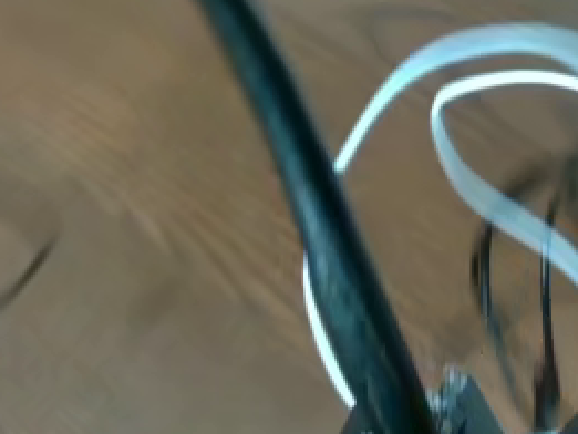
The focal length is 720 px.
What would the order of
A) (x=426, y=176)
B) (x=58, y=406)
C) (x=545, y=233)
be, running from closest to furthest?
(x=545, y=233)
(x=426, y=176)
(x=58, y=406)

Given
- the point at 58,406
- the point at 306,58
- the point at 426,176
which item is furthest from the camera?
the point at 306,58

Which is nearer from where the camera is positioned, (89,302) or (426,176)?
(426,176)

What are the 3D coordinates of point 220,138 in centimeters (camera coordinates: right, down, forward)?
(-5.4, -6.6, 61.1)

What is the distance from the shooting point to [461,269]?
487 mm

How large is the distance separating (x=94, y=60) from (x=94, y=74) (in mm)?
16

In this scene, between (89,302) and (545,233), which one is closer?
(545,233)

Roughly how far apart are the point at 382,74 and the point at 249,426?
0.286 meters

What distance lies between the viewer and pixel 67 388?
0.567 metres

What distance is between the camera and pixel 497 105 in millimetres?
527

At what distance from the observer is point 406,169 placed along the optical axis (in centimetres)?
53.3

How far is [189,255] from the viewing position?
1.885 feet

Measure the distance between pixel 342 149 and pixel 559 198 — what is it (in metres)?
0.172

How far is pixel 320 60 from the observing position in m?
0.606

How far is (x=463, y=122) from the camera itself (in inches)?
20.91

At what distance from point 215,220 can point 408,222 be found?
155mm

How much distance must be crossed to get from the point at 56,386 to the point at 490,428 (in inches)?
21.13

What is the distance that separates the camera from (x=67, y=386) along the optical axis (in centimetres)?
56.8

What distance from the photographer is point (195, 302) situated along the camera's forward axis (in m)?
0.555

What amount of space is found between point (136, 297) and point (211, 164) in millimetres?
119

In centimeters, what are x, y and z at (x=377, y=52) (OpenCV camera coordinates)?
(7.5, -13.7, 58.7)

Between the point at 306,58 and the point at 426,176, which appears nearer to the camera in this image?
the point at 426,176

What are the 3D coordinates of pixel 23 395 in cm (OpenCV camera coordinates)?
(-19.4, 13.2, 57.9)
